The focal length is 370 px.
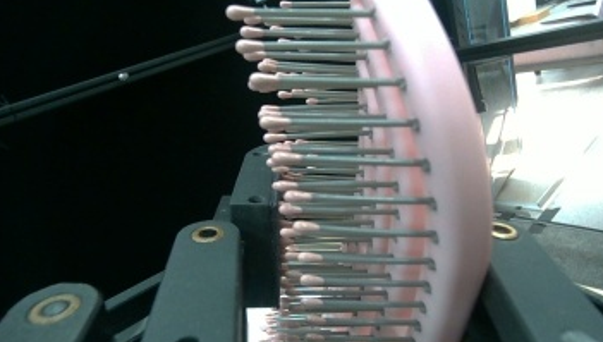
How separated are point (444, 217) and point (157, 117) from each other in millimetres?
1163

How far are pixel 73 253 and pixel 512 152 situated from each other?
86.17 inches

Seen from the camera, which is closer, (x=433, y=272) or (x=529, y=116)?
(x=433, y=272)

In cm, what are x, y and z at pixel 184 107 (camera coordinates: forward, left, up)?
(115.9, 35.9, 19.5)

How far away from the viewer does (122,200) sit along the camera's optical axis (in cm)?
110.6

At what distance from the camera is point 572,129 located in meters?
2.224

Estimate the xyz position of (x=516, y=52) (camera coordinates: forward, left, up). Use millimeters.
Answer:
(934, -538, 297)

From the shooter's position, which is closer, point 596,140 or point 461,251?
point 461,251

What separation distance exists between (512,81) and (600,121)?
2.752ft

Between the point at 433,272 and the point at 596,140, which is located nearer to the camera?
the point at 433,272

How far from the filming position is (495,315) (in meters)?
0.061

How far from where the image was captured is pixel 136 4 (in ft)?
3.406

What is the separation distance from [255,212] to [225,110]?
1.197 m

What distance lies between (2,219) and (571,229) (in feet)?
6.294

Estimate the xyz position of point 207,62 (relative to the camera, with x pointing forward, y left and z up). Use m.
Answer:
(1.178, 0.294, 0.336)

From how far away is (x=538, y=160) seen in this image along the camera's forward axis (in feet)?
6.628

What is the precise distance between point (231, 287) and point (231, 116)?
1.226 m

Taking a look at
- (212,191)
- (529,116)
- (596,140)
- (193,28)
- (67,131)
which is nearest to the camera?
(67,131)

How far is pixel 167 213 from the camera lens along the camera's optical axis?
3.884 ft

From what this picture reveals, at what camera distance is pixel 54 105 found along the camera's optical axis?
3.083 feet

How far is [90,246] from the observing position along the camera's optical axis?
1.079 meters

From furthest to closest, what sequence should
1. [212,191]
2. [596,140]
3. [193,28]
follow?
[596,140] → [212,191] → [193,28]

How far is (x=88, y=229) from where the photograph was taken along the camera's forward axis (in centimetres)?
107.1
